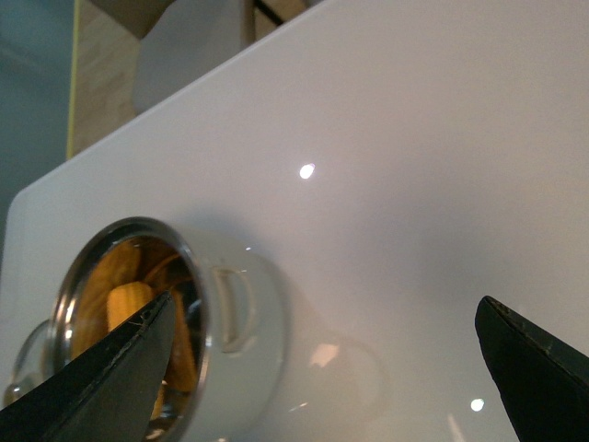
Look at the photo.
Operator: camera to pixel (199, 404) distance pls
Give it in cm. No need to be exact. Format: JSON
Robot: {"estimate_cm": 28}
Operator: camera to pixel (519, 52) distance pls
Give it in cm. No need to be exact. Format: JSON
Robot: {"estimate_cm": 37}
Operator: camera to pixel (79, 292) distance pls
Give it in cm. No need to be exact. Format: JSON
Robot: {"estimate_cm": 39}
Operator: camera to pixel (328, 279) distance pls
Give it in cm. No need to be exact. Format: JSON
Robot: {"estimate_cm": 41}
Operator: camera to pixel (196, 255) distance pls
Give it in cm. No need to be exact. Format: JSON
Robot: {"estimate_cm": 32}
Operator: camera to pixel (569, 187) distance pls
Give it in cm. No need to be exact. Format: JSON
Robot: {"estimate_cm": 32}
